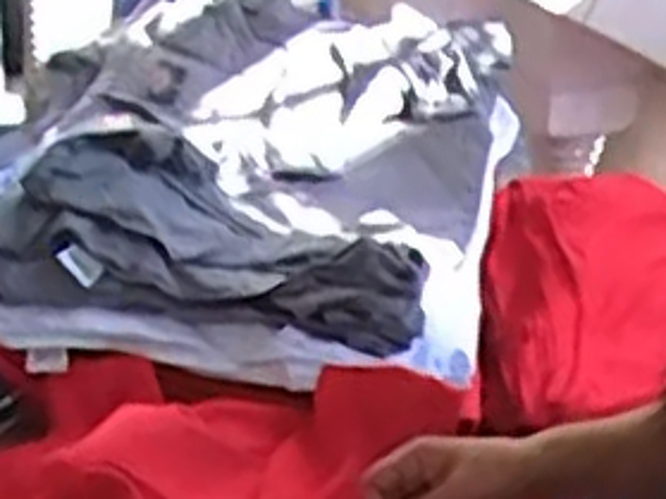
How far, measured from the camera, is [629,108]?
171.2 centimetres

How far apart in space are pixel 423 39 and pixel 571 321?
0.32 meters

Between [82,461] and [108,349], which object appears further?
[108,349]

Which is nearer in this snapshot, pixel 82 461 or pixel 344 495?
pixel 82 461

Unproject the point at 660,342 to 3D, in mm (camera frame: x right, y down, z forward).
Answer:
(290, 83, 1249)

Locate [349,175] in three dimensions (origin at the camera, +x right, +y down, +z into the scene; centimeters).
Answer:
(1.6, -6.8, 130.8)

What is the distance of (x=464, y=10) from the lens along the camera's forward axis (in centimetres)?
146.4

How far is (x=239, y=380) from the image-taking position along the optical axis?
1.09 metres

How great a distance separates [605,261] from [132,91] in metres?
0.46

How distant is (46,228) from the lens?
1100mm

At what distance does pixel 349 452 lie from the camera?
1.01m

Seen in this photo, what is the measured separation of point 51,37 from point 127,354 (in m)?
0.43

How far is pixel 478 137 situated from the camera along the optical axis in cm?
133.1

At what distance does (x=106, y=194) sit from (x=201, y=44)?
0.969 ft

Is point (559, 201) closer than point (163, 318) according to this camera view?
No

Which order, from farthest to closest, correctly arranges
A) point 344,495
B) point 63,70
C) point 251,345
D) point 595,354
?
1. point 63,70
2. point 595,354
3. point 251,345
4. point 344,495

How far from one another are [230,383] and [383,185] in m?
0.30

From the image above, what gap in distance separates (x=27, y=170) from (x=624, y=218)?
571mm

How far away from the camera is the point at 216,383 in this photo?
1.10 metres

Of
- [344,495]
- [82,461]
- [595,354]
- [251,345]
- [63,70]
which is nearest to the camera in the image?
[82,461]

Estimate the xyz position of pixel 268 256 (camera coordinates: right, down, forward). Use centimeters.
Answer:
(-5.0, 0.5, 110.8)

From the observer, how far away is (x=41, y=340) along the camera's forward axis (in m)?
1.10

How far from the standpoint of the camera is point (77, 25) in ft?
4.69
